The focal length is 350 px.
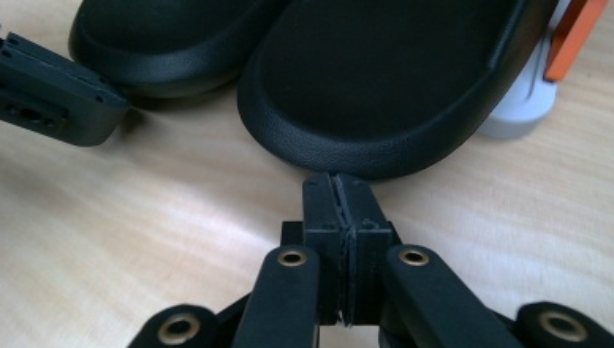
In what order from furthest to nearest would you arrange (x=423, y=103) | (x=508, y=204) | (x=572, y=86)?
(x=572, y=86), (x=508, y=204), (x=423, y=103)

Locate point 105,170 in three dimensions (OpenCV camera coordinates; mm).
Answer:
(-87, -2, 147)

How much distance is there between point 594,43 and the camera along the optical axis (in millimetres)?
183

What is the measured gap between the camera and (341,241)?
0.240 feet

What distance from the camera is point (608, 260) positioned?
0.400 ft

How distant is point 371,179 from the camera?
0.323 ft

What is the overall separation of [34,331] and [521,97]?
208 mm

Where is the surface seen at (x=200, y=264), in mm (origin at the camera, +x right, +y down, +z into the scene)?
(-39, 33, 124)

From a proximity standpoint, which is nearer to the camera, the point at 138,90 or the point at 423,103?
the point at 423,103

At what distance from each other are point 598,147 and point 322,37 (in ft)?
0.419

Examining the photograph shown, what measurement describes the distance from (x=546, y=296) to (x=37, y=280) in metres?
0.179

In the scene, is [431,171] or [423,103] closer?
[423,103]

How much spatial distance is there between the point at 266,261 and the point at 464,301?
0.035 metres

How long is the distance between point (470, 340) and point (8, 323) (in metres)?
0.144

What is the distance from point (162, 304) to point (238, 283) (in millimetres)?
27

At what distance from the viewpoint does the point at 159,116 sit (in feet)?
0.533

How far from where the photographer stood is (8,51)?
0.112m

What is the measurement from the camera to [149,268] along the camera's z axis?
4.88 inches

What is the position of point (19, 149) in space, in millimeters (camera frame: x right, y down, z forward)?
(-130, -11, 154)

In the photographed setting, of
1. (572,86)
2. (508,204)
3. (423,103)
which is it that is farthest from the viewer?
(572,86)

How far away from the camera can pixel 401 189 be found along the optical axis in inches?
5.48

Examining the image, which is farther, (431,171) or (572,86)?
(572,86)

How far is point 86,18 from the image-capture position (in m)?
0.149
